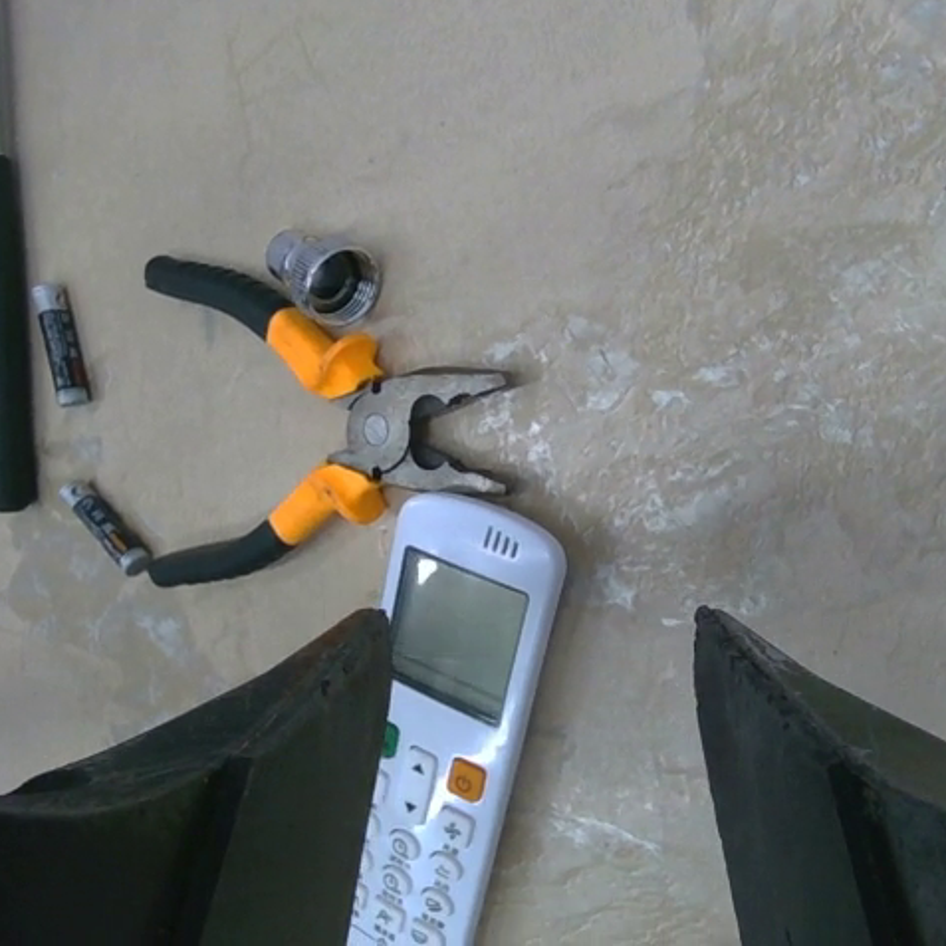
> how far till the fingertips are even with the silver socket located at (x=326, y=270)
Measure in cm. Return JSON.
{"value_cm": 11.1}
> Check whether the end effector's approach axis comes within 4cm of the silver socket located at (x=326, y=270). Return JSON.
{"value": false}
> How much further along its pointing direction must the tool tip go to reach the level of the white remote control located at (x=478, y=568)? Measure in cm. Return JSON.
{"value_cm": 4.6}
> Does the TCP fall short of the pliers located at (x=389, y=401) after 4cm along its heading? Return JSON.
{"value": true}
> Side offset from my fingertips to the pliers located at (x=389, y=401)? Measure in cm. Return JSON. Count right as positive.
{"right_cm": -4.0}
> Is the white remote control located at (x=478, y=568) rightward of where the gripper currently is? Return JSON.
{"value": false}
